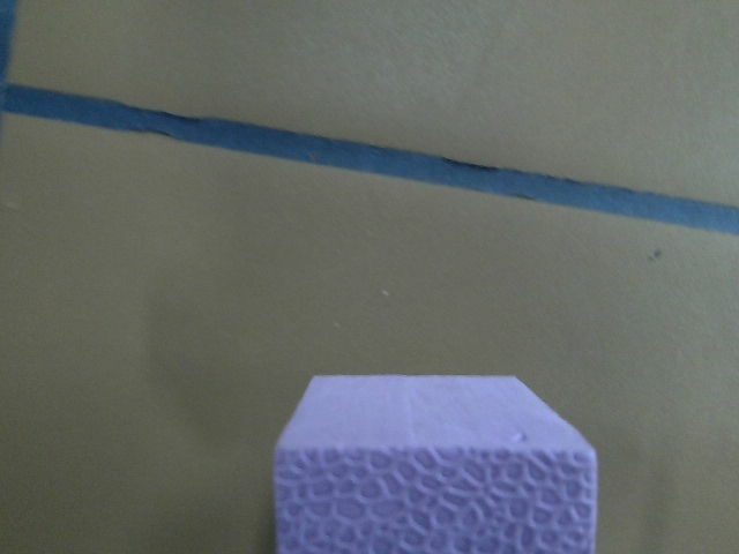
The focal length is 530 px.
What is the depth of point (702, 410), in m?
0.198
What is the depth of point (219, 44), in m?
0.189
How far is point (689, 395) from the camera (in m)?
0.198
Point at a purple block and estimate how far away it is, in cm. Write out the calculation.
Position in the image: (401, 464)
Edges: (275, 464), (596, 464)
Span in the image = 596 - 275 = 321 px
Real span: about 5.6 cm
Distance from the camera = focal length * real span / span in the image = 530 * 5.6 / 321 = 9.2 cm
